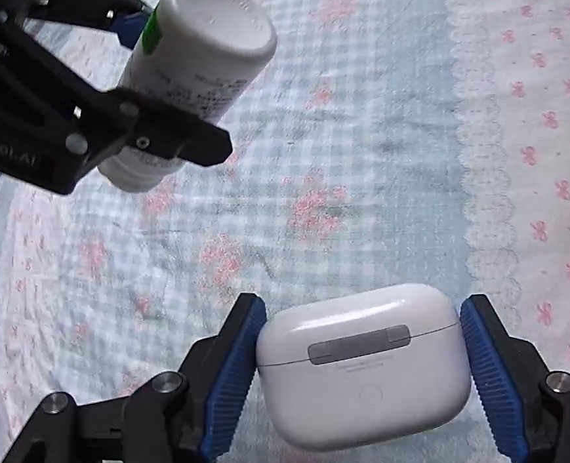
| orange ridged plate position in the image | not found |
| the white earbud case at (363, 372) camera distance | 0.092 metres |
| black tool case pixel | black tool case not visible |
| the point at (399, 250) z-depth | 0.287 metres |
